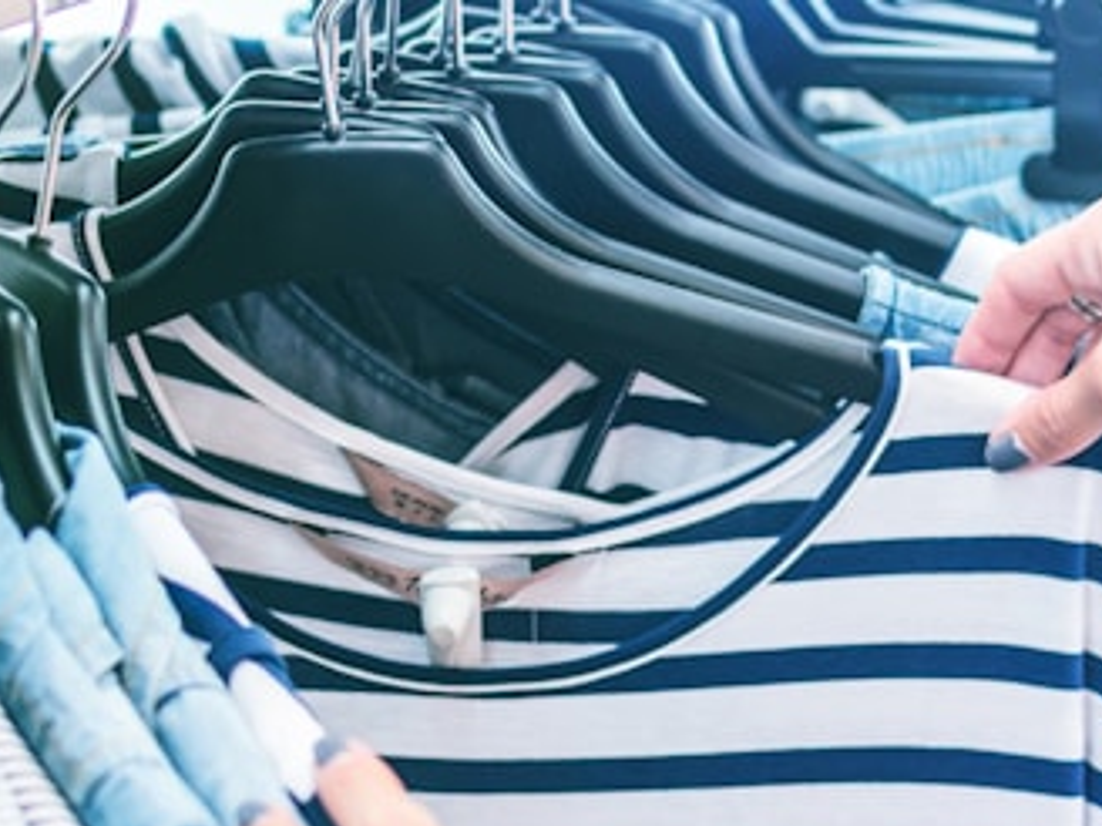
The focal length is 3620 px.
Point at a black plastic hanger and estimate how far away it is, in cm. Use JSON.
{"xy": [461, 139], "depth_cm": 143.5}
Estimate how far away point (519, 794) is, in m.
1.459
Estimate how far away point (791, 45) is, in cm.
173.1
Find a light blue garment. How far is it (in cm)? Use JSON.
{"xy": [62, 696], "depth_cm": 115.9}
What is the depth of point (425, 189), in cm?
139.2
